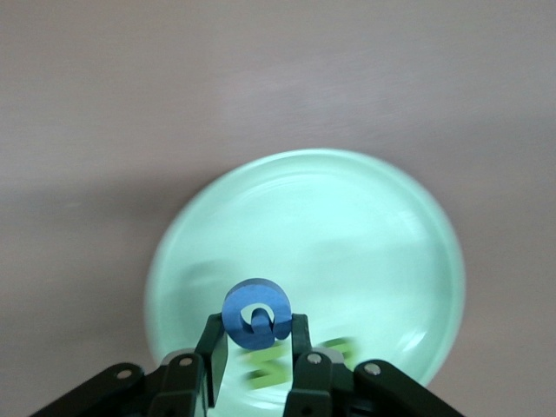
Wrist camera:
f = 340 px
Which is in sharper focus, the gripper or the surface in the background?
The gripper

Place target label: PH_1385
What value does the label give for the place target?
The place target label gives PH_1385.

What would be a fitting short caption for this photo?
Gripper holding a blue piece over a plate

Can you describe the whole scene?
A black robotic gripper holds a blue, ring-like piece with a curl inside it above a pale green plate. Blurry yellow-green shapes rest on the plate, which sits on a plain greyish surface.

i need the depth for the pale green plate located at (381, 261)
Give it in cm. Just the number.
23.3

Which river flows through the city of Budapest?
The Danube

